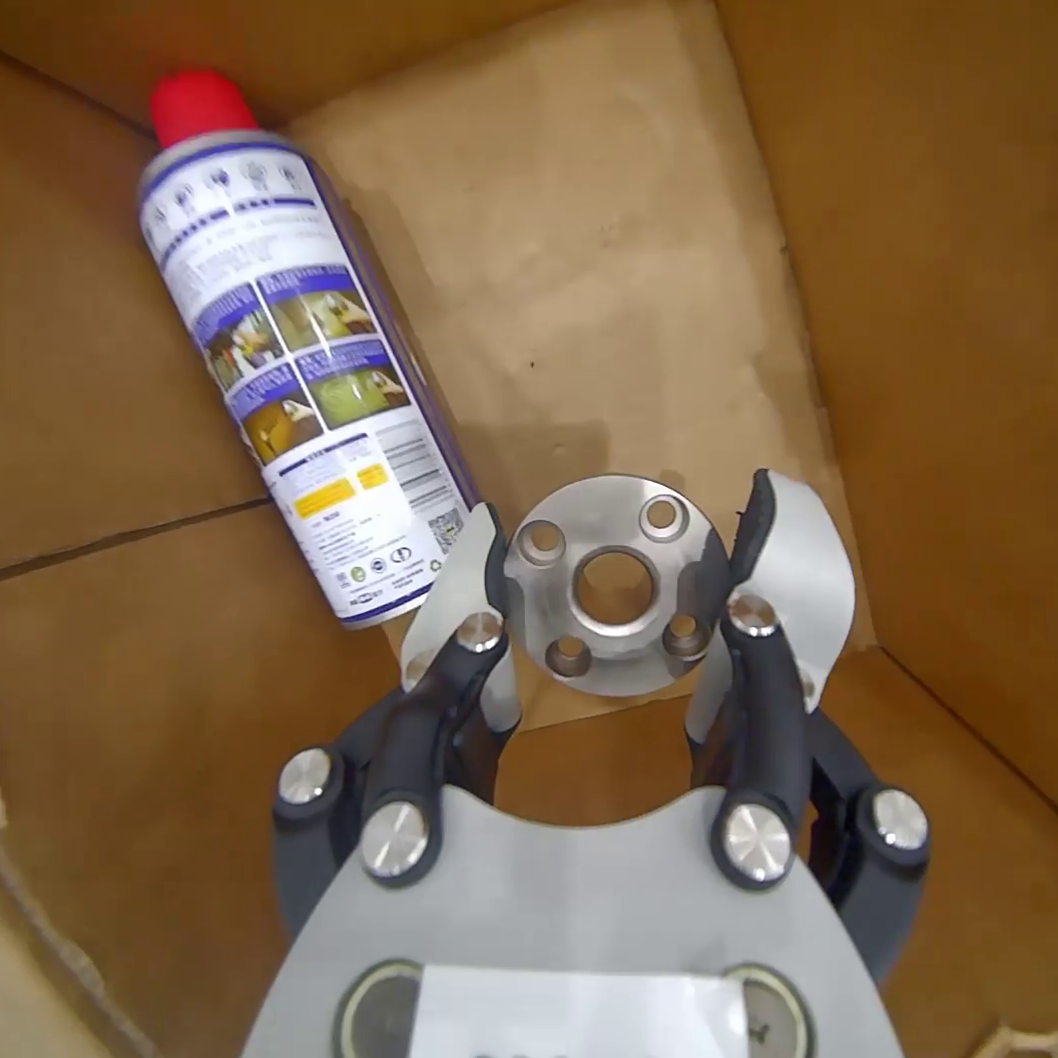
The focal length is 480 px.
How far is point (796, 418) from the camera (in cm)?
19.5
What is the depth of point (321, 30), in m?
0.143
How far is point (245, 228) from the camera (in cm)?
13.4
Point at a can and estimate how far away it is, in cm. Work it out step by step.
Position in the image: (295, 340)
Edges: (215, 382), (387, 296)
Size in pixels = √((387 − 215)² + (382 − 296)²) = 192 px
True size ≈ 6.0 cm
Depth = focal length × true size ÷ size in pixels = 480 × 6.0 ÷ 192 = 15.0 cm
